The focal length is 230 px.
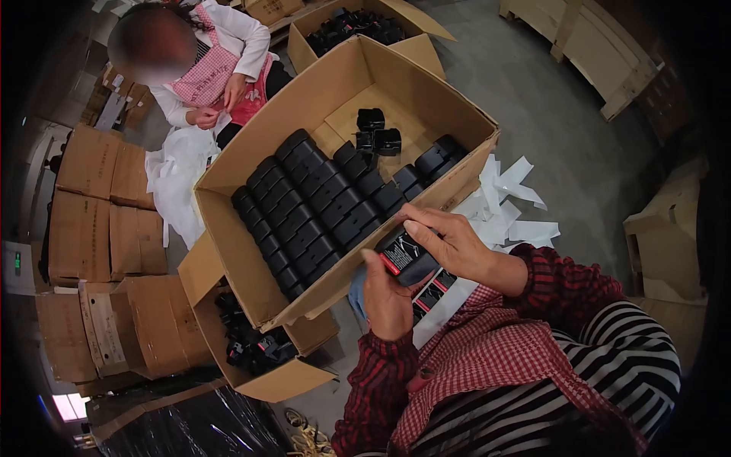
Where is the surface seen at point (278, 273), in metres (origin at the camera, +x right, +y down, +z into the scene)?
(-0.238, 0.119, 0.650)

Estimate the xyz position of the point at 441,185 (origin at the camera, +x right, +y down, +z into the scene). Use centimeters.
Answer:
(15.5, -9.0, 41.9)

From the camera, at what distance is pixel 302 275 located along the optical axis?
0.63m

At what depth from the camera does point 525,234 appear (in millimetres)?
728

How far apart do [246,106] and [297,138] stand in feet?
0.81

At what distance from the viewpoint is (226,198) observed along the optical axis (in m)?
0.71

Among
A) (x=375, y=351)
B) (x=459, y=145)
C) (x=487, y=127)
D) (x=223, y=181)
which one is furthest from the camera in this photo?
(x=223, y=181)

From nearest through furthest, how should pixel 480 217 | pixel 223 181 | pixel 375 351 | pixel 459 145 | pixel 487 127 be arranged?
1. pixel 375 351
2. pixel 487 127
3. pixel 459 145
4. pixel 223 181
5. pixel 480 217

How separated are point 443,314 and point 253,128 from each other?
67.7 centimetres

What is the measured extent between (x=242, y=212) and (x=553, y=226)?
1.16 metres

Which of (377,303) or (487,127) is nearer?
(377,303)

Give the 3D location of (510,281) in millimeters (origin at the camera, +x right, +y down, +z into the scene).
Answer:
(188, 60, 244)

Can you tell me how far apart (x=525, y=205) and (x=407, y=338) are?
0.78 m

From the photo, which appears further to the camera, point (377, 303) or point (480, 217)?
point (480, 217)

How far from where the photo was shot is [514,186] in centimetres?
75.3

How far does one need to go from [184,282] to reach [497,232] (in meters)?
1.39

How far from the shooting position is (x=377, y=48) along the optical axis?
48.4 cm

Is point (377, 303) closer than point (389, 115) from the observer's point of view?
Yes

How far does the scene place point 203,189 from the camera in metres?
0.61

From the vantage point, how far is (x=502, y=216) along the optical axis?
770 millimetres

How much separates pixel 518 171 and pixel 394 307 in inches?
32.52

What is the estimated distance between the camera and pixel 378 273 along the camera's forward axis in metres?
0.27

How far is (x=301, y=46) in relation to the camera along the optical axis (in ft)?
2.90
